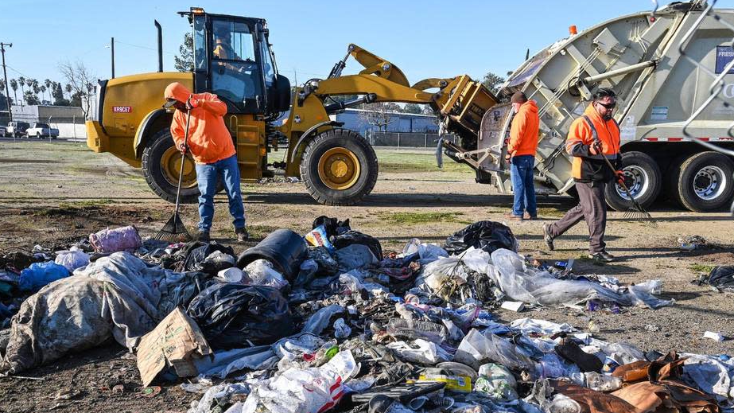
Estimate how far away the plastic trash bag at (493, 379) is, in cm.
349.6
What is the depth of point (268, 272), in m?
5.156
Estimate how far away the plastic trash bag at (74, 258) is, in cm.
557.0
